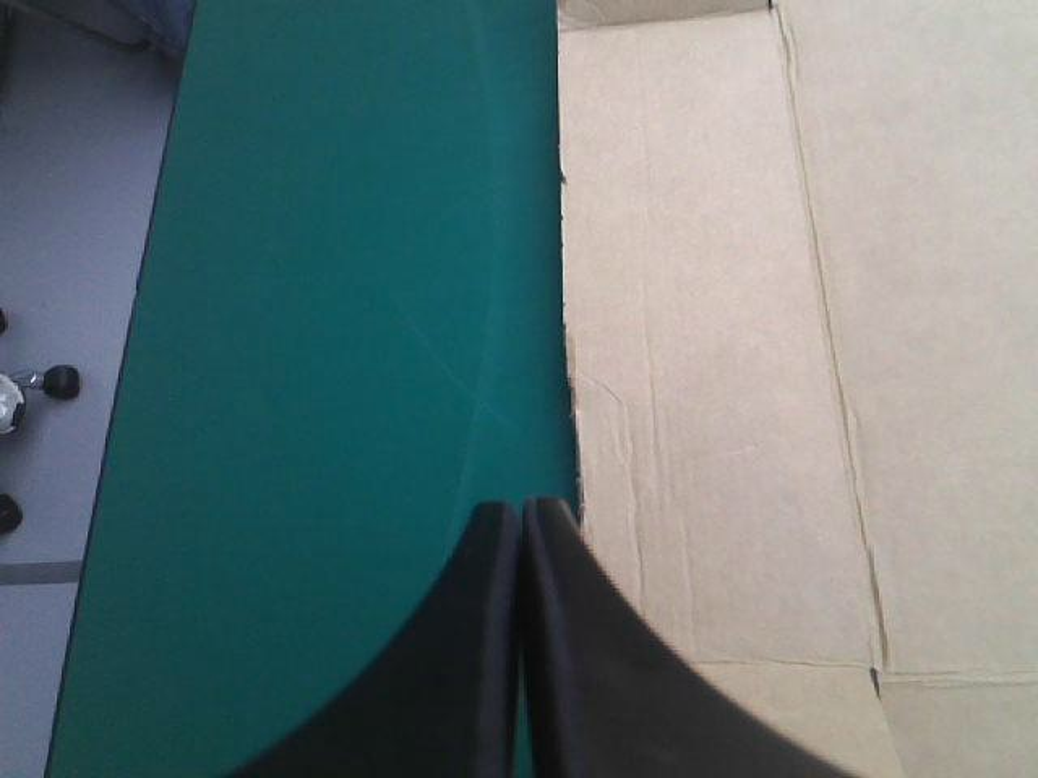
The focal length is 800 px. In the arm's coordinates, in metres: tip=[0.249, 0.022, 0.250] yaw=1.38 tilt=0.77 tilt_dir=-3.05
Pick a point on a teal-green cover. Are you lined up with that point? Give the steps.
Teal-green cover: pixel (359, 324)
Spot straight below the gripper: (655, 614)
Error right in the image: about -0.118 m
Error up in the image: about 0.126 m
Image right, in the arm's axes = (cos(yaw), sin(yaw)) = (cos(1.38), sin(1.38)) = (0.190, 0.982)
Image up, in the arm's axes = (-sin(yaw), cos(yaw)) = (-0.982, 0.190)
Move = error right * image right + error up * image up = -0.118 * (0.190, 0.982) + 0.126 * (-0.982, 0.190) = (-0.146, -0.092) m
New position = tip + move = (0.249, 0.022) + (-0.146, -0.092) = (0.103, -0.070) m
Distance to move = sqrt((-0.146)^2 + (-0.092)^2) = 0.173 m
Lined up (within 0.02 m)? 0.173 >= 0.02, so no
